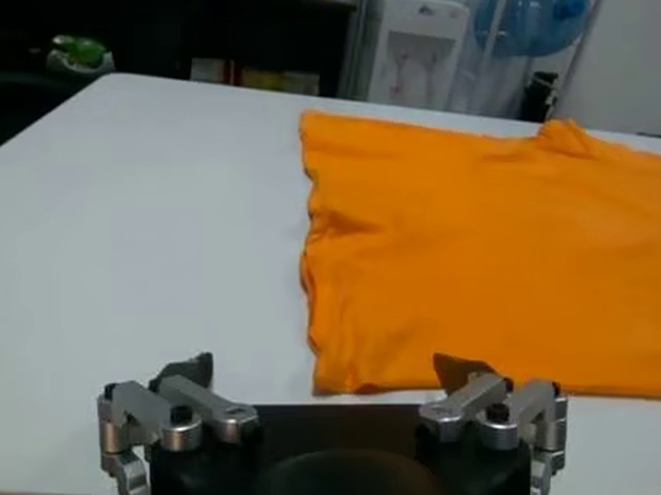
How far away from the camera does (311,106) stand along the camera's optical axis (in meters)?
0.635

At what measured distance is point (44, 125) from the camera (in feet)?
1.489

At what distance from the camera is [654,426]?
241 millimetres

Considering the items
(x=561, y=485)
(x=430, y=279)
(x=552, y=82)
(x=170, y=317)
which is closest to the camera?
(x=561, y=485)

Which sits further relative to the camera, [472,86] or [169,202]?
[472,86]

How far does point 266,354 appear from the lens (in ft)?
0.793

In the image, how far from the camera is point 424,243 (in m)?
0.357

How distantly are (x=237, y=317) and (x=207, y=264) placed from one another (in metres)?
0.054

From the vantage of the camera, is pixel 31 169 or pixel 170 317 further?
pixel 31 169

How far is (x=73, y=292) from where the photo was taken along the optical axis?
258 mm

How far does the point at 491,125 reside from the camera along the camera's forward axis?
0.683 m

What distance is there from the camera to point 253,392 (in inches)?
8.68

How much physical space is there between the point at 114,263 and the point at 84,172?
141mm

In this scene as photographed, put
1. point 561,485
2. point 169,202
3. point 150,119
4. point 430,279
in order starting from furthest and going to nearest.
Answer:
1. point 150,119
2. point 169,202
3. point 430,279
4. point 561,485

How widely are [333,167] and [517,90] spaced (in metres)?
1.953

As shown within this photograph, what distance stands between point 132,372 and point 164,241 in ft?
0.381

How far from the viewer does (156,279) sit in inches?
11.01

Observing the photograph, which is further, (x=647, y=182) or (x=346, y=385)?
(x=647, y=182)

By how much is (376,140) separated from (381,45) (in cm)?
122.0

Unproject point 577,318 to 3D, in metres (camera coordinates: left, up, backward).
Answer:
(-0.152, -0.044, -0.304)

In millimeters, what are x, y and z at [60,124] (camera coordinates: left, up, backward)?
(272, 124, -460)

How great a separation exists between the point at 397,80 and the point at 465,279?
1519 millimetres

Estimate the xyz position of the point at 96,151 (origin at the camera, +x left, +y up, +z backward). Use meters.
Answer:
(0.213, 0.087, -0.420)
